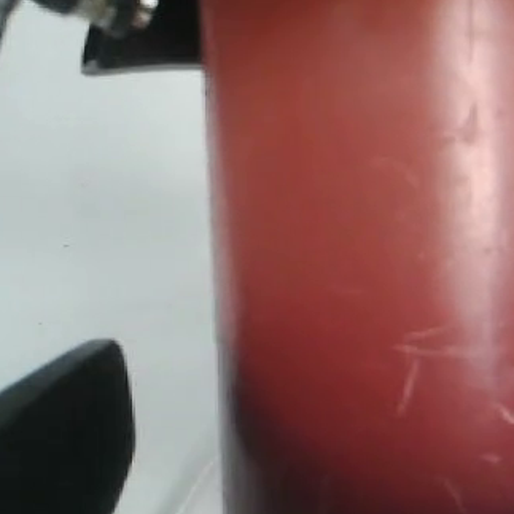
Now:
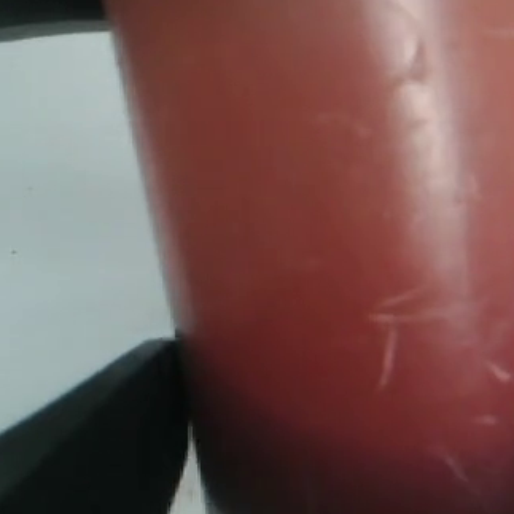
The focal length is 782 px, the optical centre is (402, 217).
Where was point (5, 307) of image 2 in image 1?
[58, 298]
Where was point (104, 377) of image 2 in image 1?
on the gripper
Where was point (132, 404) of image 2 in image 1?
on the gripper
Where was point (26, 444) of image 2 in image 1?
on the gripper
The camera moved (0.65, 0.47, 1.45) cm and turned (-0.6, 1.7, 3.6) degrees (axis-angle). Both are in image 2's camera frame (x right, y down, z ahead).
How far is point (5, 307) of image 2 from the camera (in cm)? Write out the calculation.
Same point in image 1: (58, 298)
Lens distortion: small
With the camera's turn undone = (58, 298) rotated by (0.6, -1.7, -3.6) degrees = (36, 313)
Parallax in x = 36 - 5 = 31 px
Pixels from centre = 36 - 402 = -366 px
Depth = (focal length * move right - pixels from centre * move ahead) / parallax = (782 * 0.65 - (-366) * 1.45) / 31 = (508.3 - (-530.7)) / 31 = 1039 / 31 = 33.5 cm
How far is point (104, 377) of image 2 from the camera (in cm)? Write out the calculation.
Same point in image 1: it moves with the camera, so can't triangulate
Depth ≈ 10.2 cm
